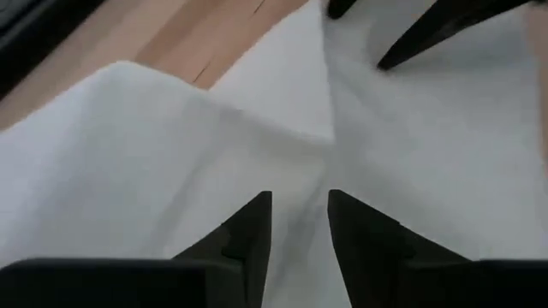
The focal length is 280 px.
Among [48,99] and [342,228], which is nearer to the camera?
[342,228]

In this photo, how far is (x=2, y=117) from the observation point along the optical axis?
169 millimetres

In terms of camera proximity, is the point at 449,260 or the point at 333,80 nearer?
the point at 449,260

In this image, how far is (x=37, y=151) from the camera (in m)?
0.15

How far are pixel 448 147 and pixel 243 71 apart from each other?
0.407 feet

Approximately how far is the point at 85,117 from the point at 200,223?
0.287 feet

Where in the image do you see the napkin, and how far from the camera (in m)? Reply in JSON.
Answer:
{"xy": [301, 185], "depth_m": 0.145}

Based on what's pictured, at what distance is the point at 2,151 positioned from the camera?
0.492ft

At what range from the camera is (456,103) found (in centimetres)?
15.9

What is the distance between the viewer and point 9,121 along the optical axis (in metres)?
0.17

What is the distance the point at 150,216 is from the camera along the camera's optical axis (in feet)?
0.45

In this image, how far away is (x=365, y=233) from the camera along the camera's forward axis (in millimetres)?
72

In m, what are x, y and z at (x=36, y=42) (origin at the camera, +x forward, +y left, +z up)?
(0.178, 0.155, 0.074)

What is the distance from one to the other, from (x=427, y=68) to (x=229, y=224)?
0.16m

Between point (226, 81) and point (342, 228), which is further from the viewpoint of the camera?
point (226, 81)

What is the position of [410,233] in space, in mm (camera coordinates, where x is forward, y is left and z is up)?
(70, -34, -19)

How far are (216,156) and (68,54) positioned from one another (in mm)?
133

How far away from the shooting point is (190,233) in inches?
5.27
